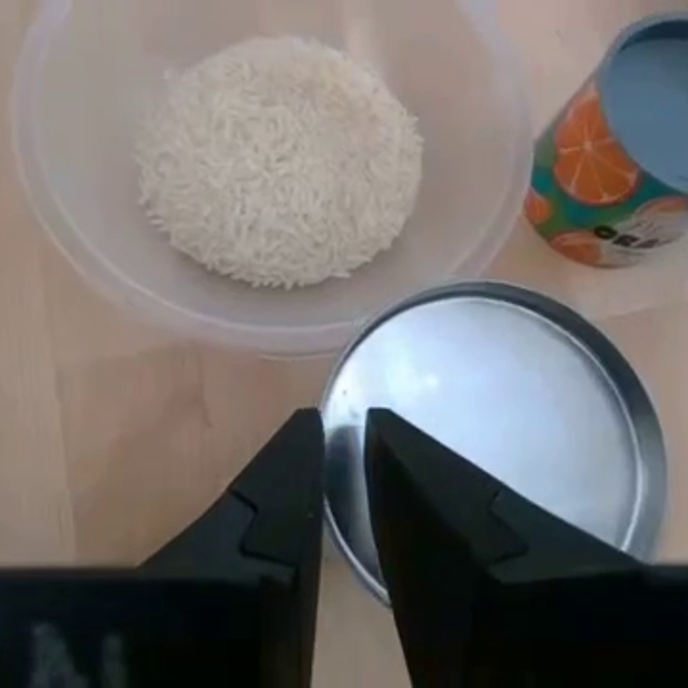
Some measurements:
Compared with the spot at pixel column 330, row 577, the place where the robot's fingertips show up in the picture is higher.
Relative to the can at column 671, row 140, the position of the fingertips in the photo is lower.
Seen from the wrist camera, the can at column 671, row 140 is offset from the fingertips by 0.107 meters right.
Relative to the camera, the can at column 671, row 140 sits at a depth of 0.187 meters.
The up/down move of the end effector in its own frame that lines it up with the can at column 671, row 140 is 0.049 meters up.
